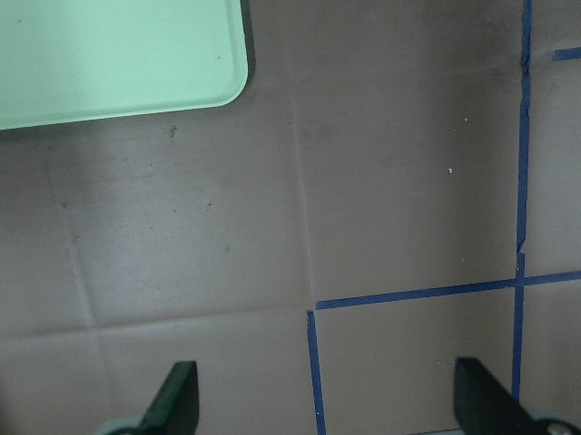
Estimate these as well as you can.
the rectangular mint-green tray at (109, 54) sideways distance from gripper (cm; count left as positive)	+19
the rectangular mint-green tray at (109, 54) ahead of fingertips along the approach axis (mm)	251
